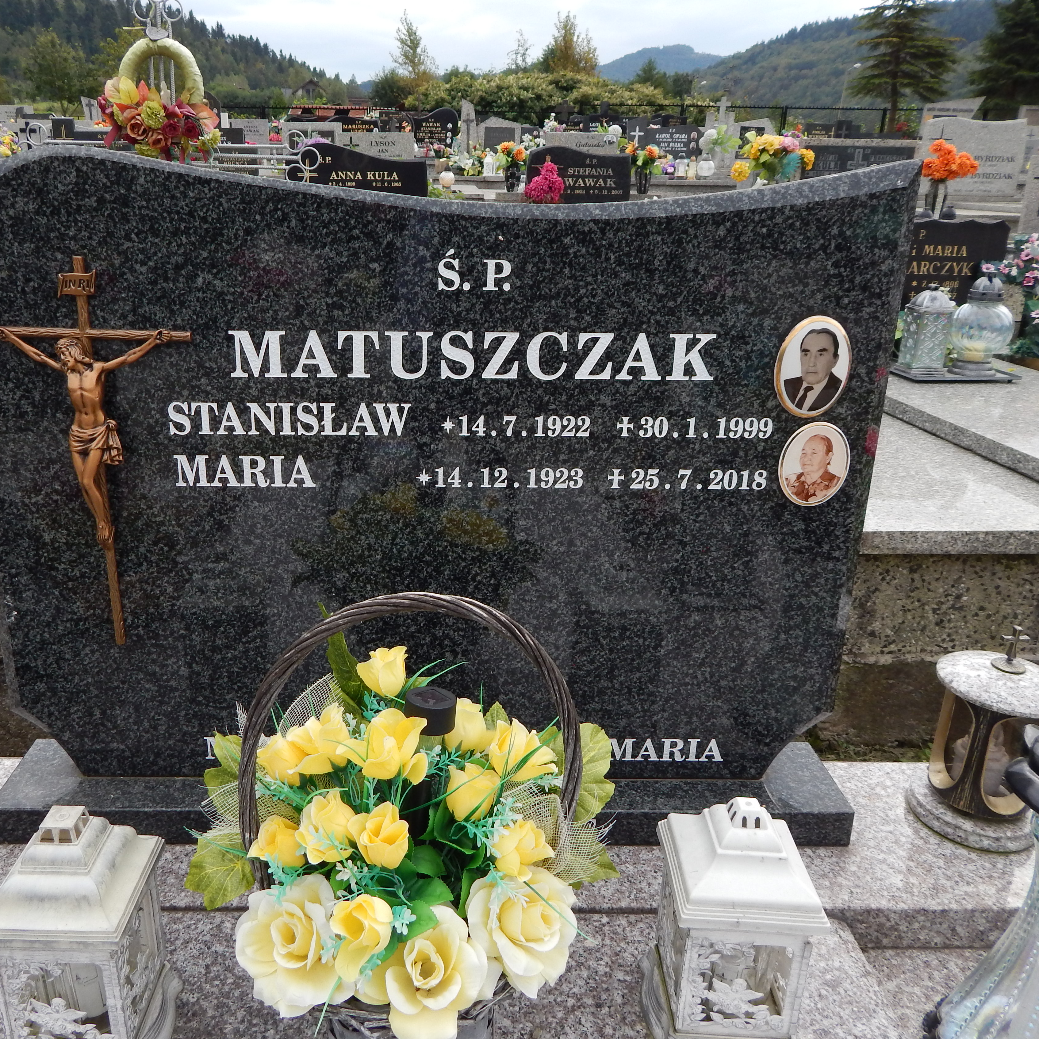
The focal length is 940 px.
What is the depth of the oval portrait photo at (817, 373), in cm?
108.6
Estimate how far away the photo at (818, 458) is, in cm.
112.1
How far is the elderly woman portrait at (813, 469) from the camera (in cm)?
112.1
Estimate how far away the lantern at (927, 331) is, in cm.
238.0
